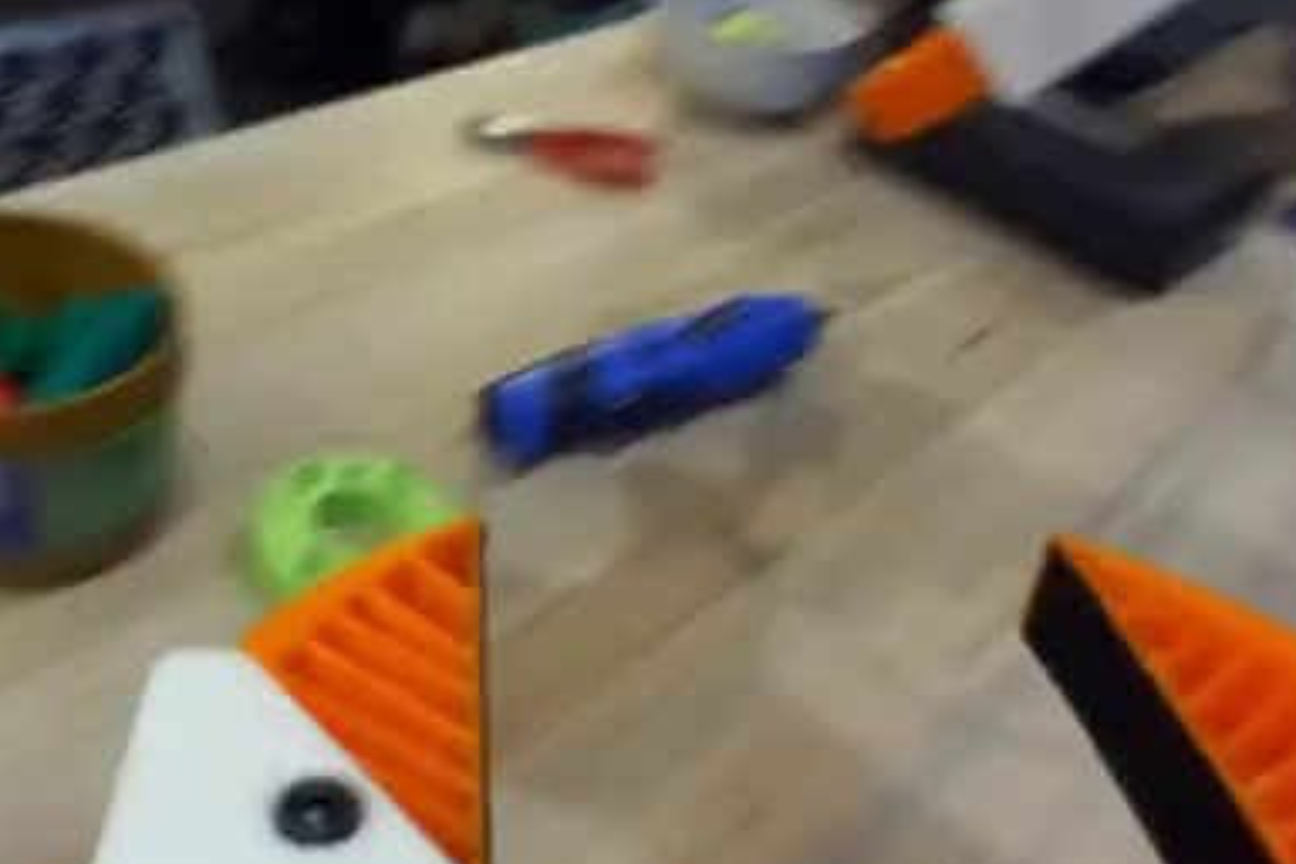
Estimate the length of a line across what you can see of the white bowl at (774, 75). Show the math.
True size ≈ 15.2 cm
Edges: (656, 38), (855, 38)
Size in pixels = 855 - 656 = 199 px
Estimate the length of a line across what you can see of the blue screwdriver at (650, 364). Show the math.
True size ≈ 5.1 cm
Edges: (637, 325), (672, 423)
Size in pixels = √((672 - 637)² + (423 - 325)²) = 104 px
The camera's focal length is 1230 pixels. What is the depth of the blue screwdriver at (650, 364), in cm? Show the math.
Depth = focal length · true size / size in pixels = 1230 · 5.1 / 104 = 60.3 cm
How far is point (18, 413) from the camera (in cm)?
41.3
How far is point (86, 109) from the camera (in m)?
1.685
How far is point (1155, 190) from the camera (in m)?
0.751
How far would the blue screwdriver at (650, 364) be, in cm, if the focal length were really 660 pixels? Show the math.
Depth = focal length · true size / size in pixels = 660 · 5.1 / 104 = 32.4 cm
